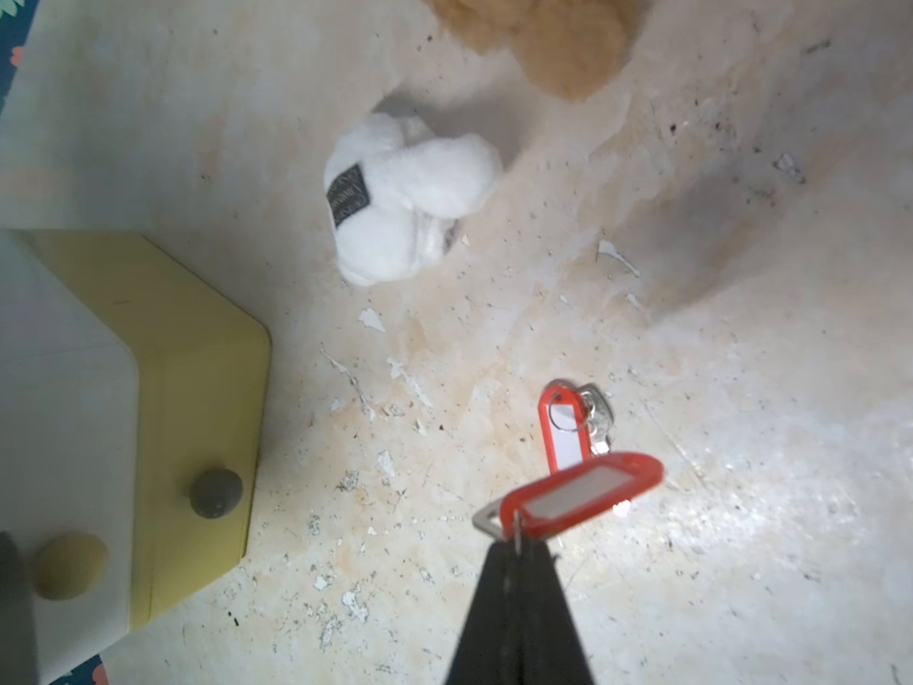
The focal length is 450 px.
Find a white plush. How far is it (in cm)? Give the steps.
Pixel: (429, 178)
Edges: (336, 146), (449, 236)
Span in pixels = √((449 - 336)² + (236 - 146)²) = 144 px
Physical span ≈ 6.1 cm
Depth = focal length · physical span / span in pixels = 450 · 6.1 / 144 = 19.1 cm
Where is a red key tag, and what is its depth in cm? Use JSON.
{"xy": [562, 416], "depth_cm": 19.9}
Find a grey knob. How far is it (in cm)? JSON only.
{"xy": [217, 489], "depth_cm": 28.5}
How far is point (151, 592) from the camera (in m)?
0.280
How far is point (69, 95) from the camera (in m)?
0.410
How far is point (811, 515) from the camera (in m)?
0.159
